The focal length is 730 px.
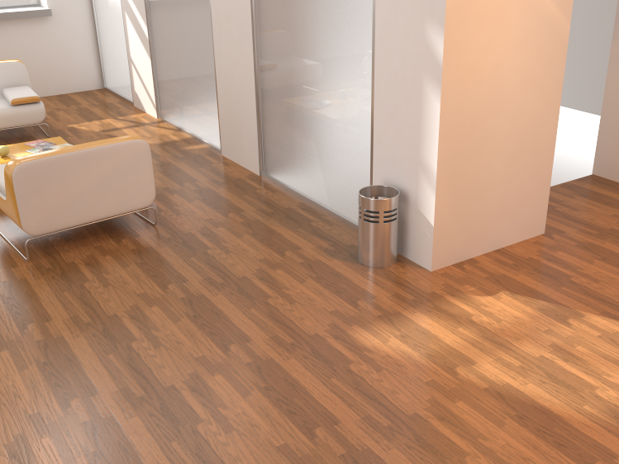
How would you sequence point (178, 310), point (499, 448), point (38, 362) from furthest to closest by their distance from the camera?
point (178, 310)
point (38, 362)
point (499, 448)

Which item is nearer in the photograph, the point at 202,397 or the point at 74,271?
the point at 202,397

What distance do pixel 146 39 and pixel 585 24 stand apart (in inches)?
178

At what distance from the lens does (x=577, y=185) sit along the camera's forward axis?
5.74 metres

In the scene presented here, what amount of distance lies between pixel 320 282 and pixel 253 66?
2.19 m

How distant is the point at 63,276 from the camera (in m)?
4.48

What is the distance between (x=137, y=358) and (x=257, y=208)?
203cm

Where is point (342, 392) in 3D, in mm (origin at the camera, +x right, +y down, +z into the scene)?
(151, 734, 3331)

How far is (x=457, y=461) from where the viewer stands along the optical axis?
290 cm

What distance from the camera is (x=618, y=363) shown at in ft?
11.5

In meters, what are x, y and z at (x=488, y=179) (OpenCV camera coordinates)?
(1.08, -0.32, 4.43)

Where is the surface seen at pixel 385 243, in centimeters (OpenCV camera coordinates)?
(46, 7, 442)

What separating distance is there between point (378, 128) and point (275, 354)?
166 cm

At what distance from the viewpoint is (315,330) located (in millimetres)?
3832

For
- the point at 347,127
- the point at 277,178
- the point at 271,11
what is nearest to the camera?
the point at 347,127

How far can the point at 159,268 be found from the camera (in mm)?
4545

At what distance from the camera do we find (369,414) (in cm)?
318

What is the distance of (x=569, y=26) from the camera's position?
14.3 feet

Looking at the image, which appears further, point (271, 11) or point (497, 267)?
point (271, 11)

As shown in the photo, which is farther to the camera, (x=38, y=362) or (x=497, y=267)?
(x=497, y=267)

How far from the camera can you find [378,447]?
2.98 meters

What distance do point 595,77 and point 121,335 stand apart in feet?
19.3

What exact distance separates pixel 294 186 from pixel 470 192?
1684 millimetres
